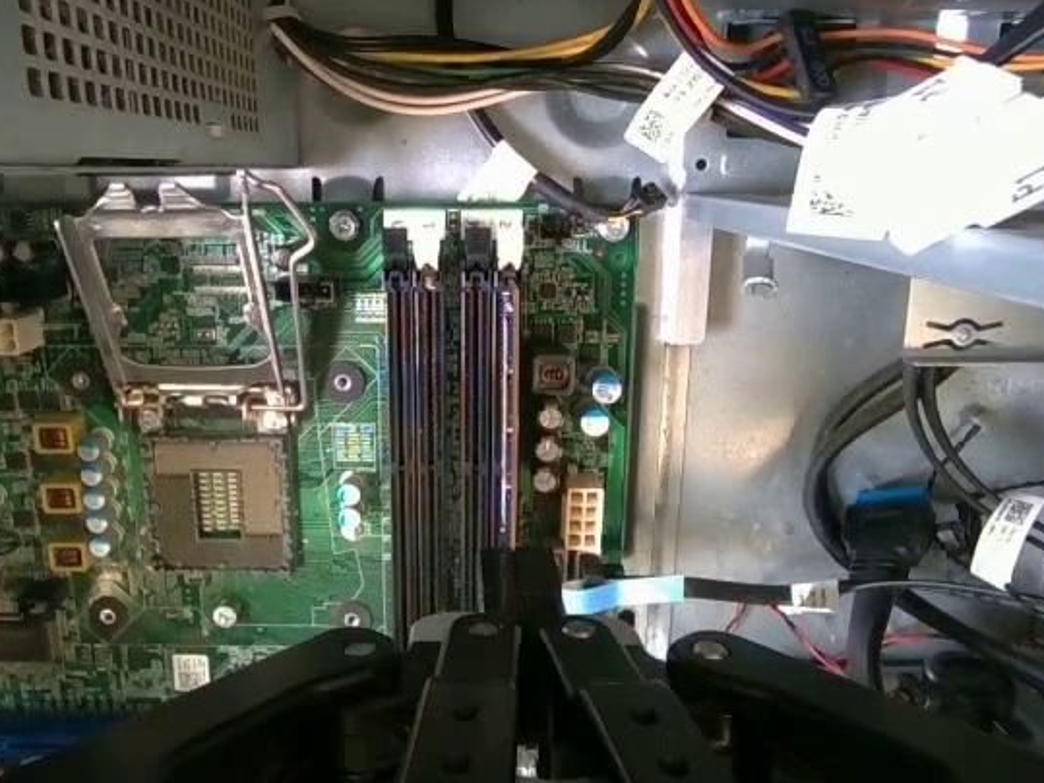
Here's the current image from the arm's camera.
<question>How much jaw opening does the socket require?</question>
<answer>4 centimetres</answer>
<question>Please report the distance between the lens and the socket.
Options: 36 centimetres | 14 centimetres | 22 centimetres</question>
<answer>22 centimetres</answer>
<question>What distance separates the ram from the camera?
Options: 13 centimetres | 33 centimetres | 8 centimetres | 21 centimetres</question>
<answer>21 centimetres</answer>
